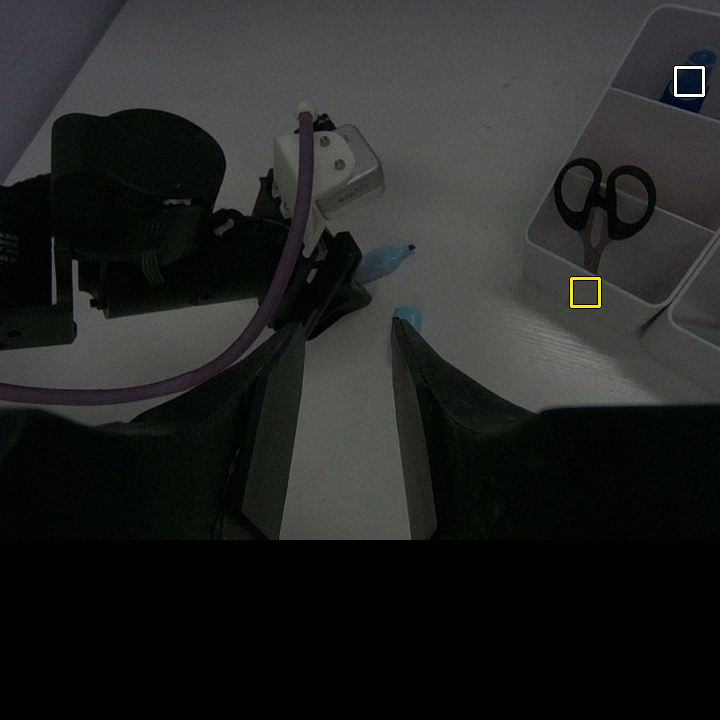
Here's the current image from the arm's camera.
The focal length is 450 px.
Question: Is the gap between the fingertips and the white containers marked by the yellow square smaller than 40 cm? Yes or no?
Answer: yes

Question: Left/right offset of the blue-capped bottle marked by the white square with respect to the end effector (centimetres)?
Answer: 19.4 cm right

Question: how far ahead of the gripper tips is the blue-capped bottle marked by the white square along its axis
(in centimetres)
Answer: around 16.4 cm

